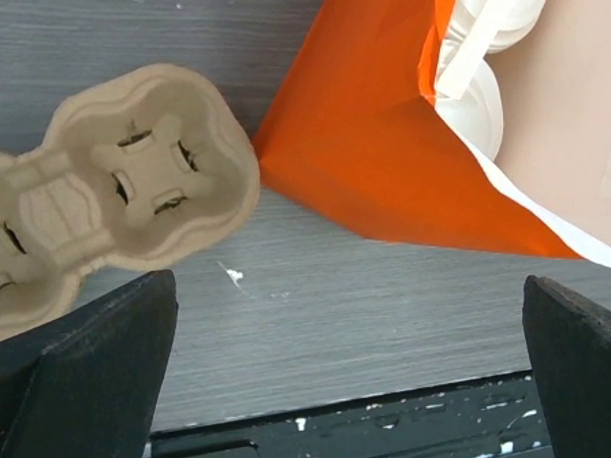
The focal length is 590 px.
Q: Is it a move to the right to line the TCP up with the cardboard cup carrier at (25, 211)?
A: No
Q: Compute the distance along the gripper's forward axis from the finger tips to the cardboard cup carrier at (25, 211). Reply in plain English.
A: Counting only the direction the gripper points, the cardboard cup carrier at (25, 211) is ahead of the jaw tips by 11.5 cm.
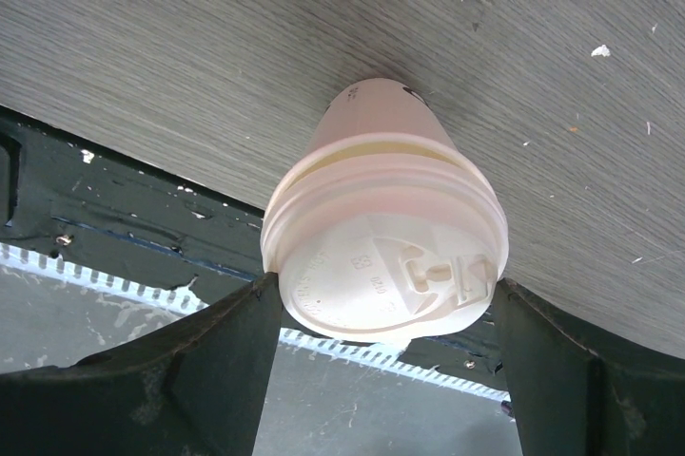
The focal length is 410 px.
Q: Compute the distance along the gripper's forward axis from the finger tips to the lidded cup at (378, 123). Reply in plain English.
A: Counting only the direction the gripper points, the lidded cup at (378, 123) is ahead of the jaw tips by 3.9 cm.
